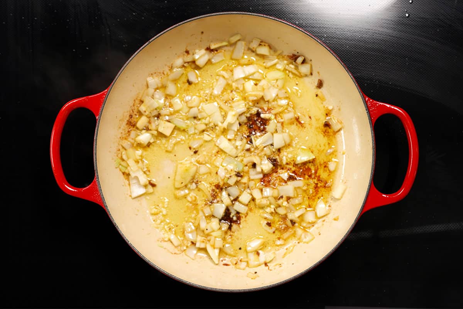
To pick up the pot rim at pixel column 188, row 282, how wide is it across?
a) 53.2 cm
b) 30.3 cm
b)

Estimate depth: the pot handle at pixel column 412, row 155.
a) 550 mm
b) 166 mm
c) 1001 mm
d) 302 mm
a)

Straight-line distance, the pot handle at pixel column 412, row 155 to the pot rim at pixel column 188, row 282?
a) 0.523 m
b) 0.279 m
b)

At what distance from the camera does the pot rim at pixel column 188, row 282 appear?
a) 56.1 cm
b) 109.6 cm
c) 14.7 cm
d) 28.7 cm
a)

